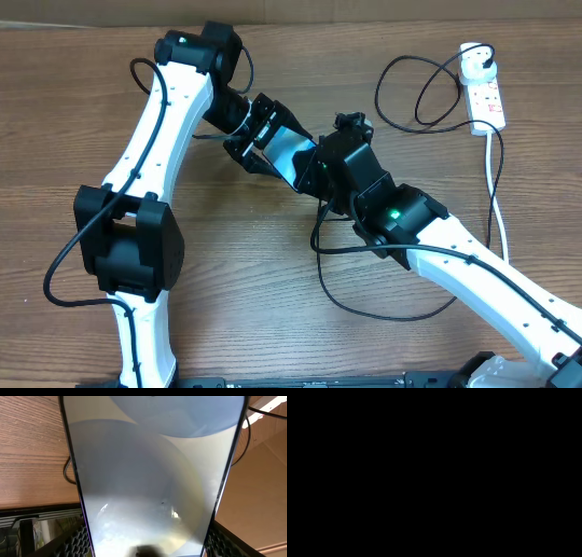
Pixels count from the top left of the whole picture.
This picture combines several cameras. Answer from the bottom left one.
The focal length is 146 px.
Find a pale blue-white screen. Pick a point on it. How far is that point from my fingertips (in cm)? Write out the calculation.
Where the fingertips would meet: at (142, 528), depth ≈ 9.5 cm
Pale blue-white screen: at (148, 476), depth ≈ 7.3 cm
Ahead = object depth - fingertip depth = 7.3 - 9.5 = -2.2 cm
Right of the fingertips ≈ 0.3 cm
Down from the fingertips ≈ -3.4 cm
Total distance = √(ahead² + right² + down²) = √((-2.2)² + 0.3² + (-3.4)²) = 4.1 cm
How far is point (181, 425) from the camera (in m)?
0.06
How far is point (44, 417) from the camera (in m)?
0.18
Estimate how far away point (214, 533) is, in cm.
7.8
